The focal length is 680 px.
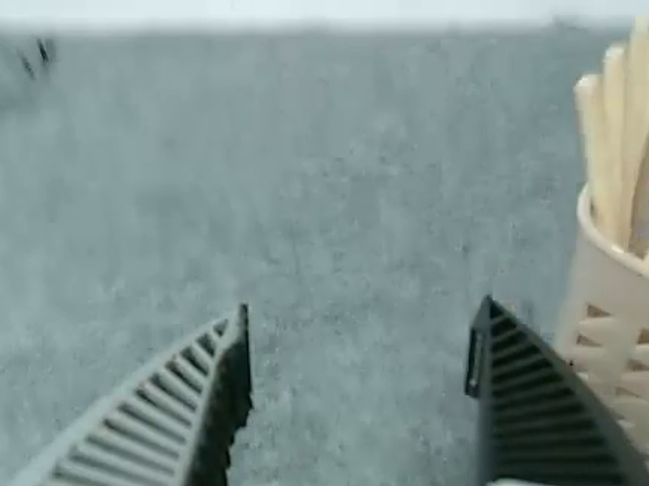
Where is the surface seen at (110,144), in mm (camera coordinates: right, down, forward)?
(-133, -61, 417)

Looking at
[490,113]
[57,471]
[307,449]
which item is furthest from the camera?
[490,113]

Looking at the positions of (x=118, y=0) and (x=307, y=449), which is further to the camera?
(x=118, y=0)

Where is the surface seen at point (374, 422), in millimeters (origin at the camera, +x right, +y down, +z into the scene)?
(22, 79, 307)

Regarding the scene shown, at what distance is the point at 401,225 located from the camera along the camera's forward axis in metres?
0.376

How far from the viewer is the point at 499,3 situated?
541 mm

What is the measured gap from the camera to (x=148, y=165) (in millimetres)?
405

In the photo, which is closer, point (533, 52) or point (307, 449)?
point (307, 449)

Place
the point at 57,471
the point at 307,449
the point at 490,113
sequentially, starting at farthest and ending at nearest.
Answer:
the point at 490,113 > the point at 307,449 > the point at 57,471

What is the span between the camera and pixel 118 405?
9.9cm

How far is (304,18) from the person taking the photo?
1.834 feet

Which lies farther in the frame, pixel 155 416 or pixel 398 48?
pixel 398 48

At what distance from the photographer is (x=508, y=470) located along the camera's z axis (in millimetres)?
87

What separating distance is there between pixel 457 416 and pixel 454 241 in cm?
9.8

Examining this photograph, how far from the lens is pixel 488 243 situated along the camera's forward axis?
14.51 inches

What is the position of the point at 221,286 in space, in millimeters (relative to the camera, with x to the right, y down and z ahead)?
(-53, 22, 347)

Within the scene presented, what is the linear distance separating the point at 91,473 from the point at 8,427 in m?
0.245

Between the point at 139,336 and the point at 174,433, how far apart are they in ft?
0.804

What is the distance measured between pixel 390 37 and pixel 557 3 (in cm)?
14.9

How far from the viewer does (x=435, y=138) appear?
1.381ft

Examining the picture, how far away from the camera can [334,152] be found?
41.1 centimetres

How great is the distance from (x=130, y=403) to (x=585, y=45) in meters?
0.473

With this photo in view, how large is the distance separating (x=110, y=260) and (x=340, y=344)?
129mm
